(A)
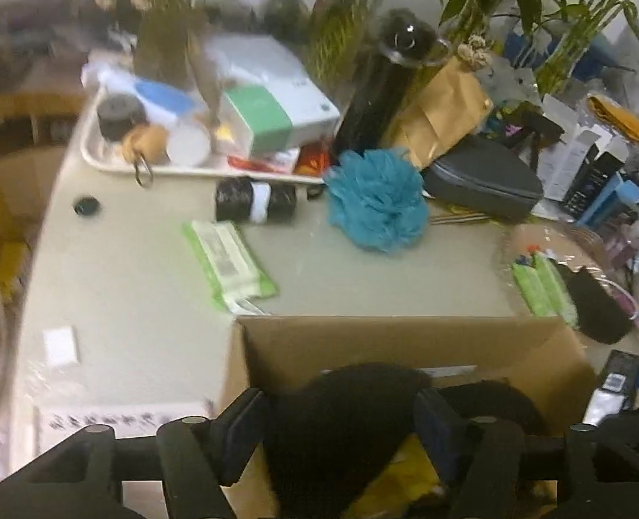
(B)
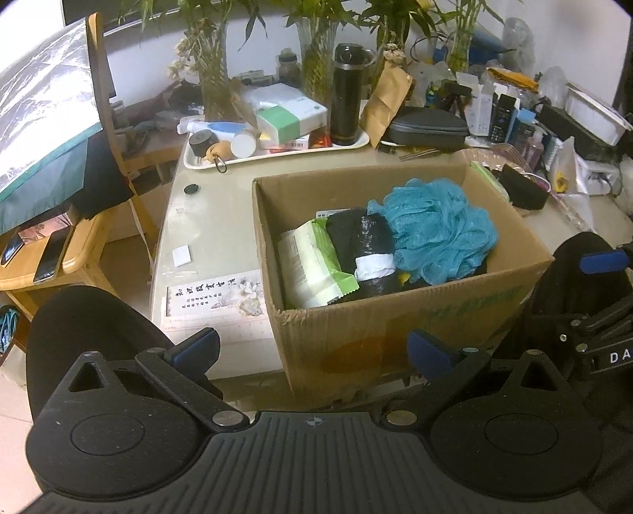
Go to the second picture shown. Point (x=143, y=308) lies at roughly 0.893m from the camera.
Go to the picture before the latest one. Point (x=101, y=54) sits 0.620m from the camera.
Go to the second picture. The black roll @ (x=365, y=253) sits 0.264m from the camera.
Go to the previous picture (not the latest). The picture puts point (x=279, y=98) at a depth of 0.541m.
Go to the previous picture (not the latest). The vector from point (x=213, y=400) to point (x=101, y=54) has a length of 0.602m.
